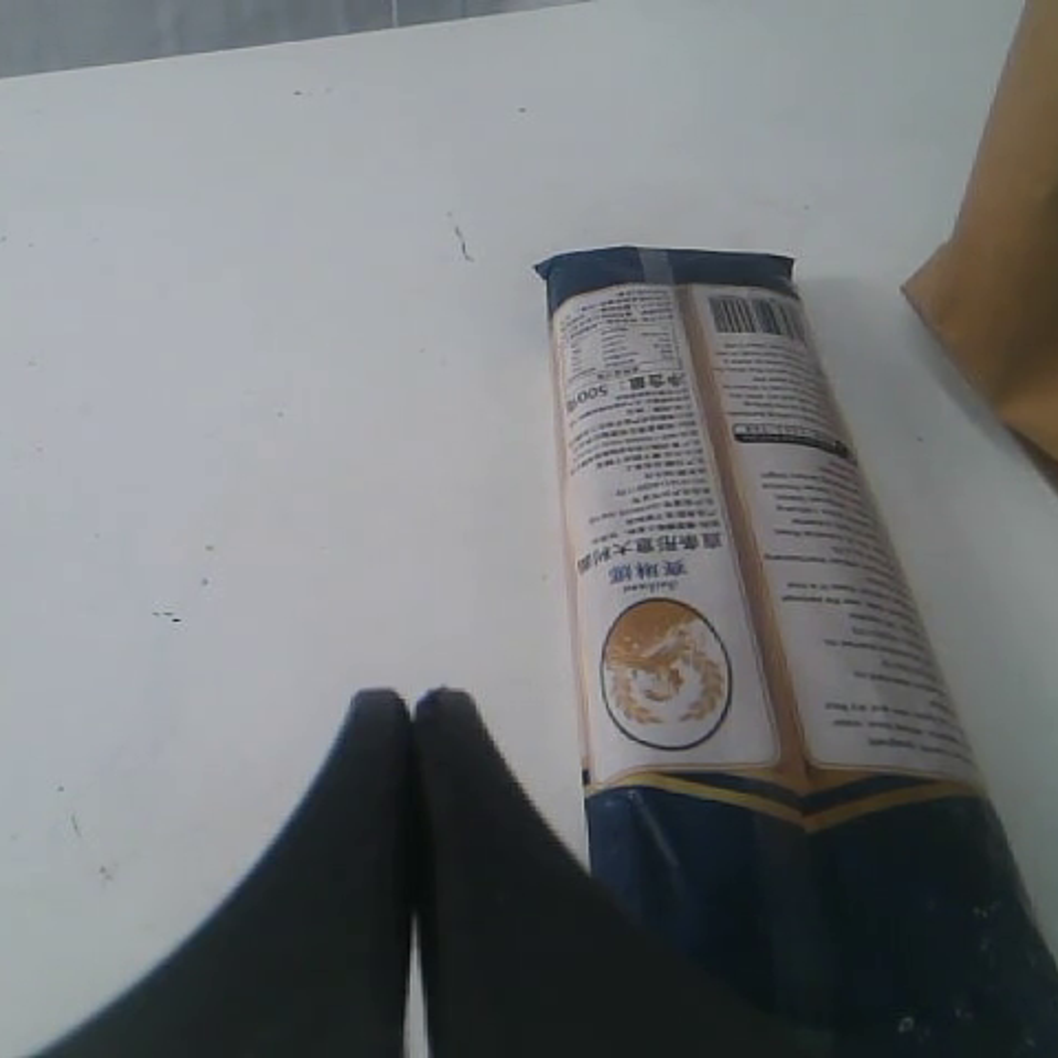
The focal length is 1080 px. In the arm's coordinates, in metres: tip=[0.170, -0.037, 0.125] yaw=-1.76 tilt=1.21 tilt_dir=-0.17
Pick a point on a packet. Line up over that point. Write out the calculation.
Packet: pixel (730, 574)
Spot straight below the gripper: below the picture
Gap right in the picture ~ 0.081 m
Gap up in the picture ~ 0.129 m
Picture right, in the arm's axes = (cos(yaw), sin(yaw)) = (cos(-1.76), sin(-1.76)) = (-0.188, -0.982)
Picture up, in the arm's axes = (-sin(yaw), cos(yaw)) = (0.982, -0.188)
Move = gap right * picture right + gap up * picture up = 0.081 * (-0.188, -0.982) + 0.129 * (0.982, -0.188) = (0.111, -0.104) m
Target = tip + move = (0.170, -0.037) + (0.111, -0.104) = (0.281, -0.141) m
Length of the move = sqrt(0.111**2 + (-0.104)**2) = 0.152 m
Lined up already (within 0.02 m)? 0.152 >= 0.02, so no
